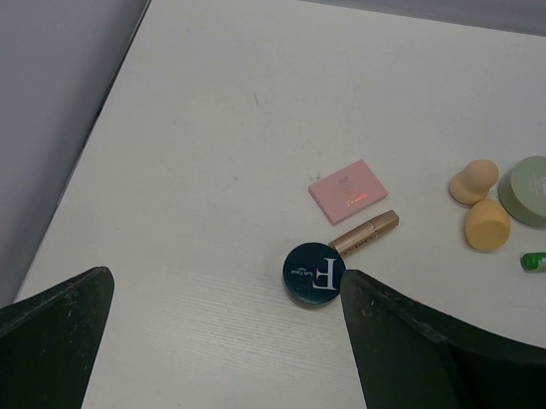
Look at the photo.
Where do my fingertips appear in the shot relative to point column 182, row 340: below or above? In the shot, the fingertips are above point column 182, row 340.
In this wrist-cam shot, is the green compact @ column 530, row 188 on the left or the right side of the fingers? Right for the green compact @ column 530, row 188.
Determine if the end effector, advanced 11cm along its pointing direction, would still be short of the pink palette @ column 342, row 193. yes
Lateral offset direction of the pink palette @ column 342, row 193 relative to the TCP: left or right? Right for the pink palette @ column 342, row 193.
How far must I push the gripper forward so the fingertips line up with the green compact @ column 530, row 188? Something like 21.3cm.
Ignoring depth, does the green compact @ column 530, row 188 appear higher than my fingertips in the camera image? Yes.
